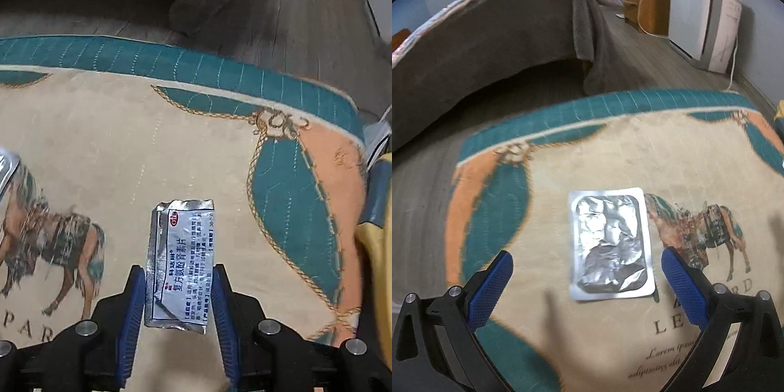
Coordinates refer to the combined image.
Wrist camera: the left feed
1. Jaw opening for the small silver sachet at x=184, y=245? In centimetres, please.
2.9 cm
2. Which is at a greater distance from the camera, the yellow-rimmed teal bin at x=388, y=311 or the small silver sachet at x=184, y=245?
the yellow-rimmed teal bin
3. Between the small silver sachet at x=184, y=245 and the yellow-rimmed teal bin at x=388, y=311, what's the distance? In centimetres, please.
15.8 cm
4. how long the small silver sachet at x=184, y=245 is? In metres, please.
0.057 m
